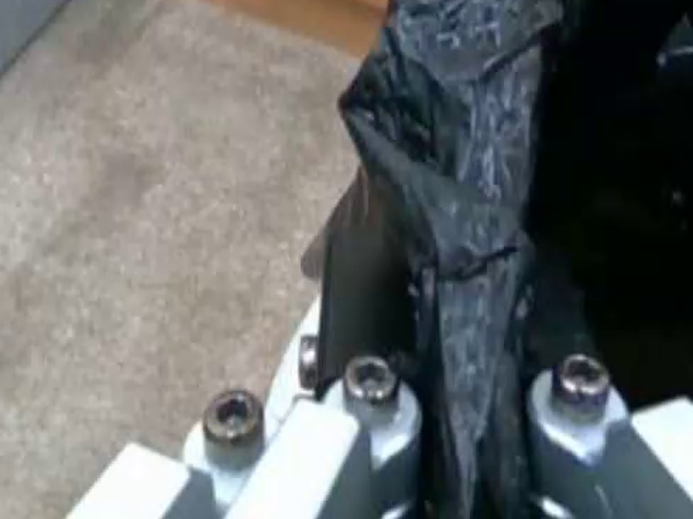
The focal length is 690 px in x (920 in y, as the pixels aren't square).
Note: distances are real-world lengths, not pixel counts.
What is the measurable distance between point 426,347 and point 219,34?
2.150ft

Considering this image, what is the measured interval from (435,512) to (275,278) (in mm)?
453

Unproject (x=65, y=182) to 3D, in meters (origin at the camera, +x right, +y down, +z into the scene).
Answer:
(-0.234, -0.049, 0.577)

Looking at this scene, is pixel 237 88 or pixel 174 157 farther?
pixel 237 88

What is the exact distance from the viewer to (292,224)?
1.899 ft

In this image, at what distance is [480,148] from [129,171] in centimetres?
52.9

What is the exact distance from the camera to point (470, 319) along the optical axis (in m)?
0.10

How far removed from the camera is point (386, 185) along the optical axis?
0.11 metres

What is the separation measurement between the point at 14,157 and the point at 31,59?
10.6 cm

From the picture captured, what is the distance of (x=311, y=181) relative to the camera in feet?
2.00

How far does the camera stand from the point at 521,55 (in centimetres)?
11.2

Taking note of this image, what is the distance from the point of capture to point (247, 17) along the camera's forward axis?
0.73 meters

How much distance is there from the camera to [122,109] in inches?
24.93

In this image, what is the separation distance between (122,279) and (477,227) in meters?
0.47

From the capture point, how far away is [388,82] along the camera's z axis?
0.12 m

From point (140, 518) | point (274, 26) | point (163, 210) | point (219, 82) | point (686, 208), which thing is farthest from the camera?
point (274, 26)

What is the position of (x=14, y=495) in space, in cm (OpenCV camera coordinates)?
(-20.3, 10.8, 43.1)

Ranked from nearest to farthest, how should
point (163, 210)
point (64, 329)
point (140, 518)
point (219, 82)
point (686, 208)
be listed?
point (140, 518) → point (686, 208) → point (64, 329) → point (163, 210) → point (219, 82)

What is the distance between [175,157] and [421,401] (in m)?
0.54

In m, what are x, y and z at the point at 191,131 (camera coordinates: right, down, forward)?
(-0.141, -0.088, 0.626)

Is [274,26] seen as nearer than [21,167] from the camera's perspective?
No

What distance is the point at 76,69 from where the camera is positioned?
0.66 meters

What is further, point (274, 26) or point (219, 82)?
point (274, 26)
